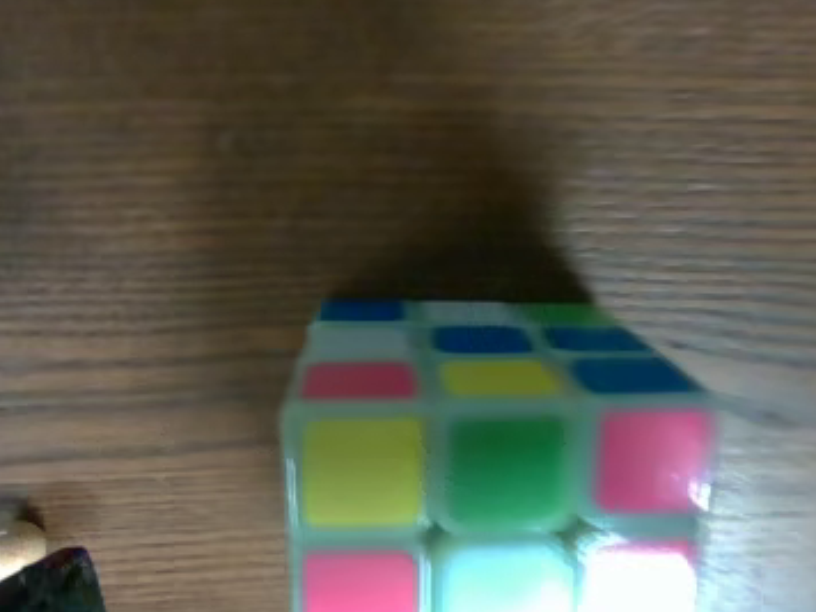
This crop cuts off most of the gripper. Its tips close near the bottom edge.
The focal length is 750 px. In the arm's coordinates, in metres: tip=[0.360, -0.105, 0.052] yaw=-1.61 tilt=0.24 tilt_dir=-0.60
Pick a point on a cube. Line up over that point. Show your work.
Cube: at (500, 434)
Where the gripper would land: (455, 572)
Offset right in the image ≈ 0.005 m
Offset up in the image ≈ 0.019 m
Image right, in the arm's axes = (cos(yaw), sin(yaw)) = (cos(-1.61), sin(-1.61)) = (-0.039, -0.999)
Image up, in the arm's axes = (-sin(yaw), cos(yaw)) = (0.999, -0.039)
Move = offset right * image right + offset up * image up = 0.005 * (-0.039, -0.999) + 0.019 * (0.999, -0.039) = (0.019, -0.006) m
Target = tip + move = (0.360, -0.105) + (0.019, -0.006) = (0.379, -0.111) m
Distance to move = sqrt(0.019^2 + (-0.006)^2) = 0.01992 m
Already lined up (within 0.02 m)? 0.01992 < 0.02, so yes
